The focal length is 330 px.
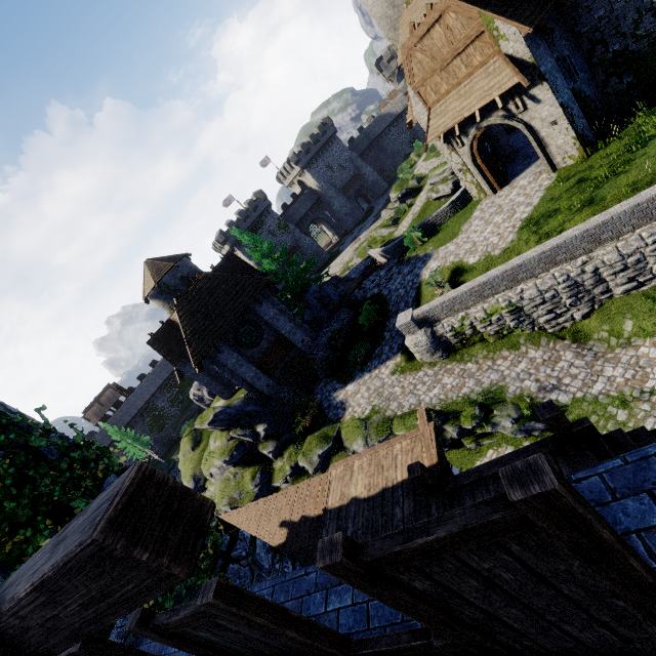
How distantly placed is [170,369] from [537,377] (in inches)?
2197

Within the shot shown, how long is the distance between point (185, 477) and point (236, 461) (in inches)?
314

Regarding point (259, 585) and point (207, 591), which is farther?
point (259, 585)

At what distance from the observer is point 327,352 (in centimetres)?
2314

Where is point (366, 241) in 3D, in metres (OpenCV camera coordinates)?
(5.72, -12.90, 48.84)

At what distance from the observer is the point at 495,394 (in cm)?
1440

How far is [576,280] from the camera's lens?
42.8 ft

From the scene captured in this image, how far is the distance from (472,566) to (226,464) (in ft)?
72.3

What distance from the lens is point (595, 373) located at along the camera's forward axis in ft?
41.8

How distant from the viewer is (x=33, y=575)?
1.29 meters

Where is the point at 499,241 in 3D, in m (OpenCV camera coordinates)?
(8.30, -4.19, 15.86)

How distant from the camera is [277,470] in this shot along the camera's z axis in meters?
19.8

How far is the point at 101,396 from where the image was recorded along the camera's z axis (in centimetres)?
5450

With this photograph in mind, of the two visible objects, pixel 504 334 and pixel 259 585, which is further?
pixel 504 334

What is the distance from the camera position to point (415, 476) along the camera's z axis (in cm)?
728

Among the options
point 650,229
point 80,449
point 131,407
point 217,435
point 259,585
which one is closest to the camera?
point 259,585

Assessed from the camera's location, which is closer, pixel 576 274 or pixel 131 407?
pixel 576 274

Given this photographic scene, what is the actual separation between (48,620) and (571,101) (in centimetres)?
2038

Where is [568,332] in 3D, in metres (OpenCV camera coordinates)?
(10.53, 0.20, 14.37)

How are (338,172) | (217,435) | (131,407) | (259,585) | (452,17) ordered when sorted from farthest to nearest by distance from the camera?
(338,172) → (131,407) → (217,435) → (452,17) → (259,585)

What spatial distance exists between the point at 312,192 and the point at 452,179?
41356mm

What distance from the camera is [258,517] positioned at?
1262 cm

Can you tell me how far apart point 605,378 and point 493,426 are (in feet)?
14.4
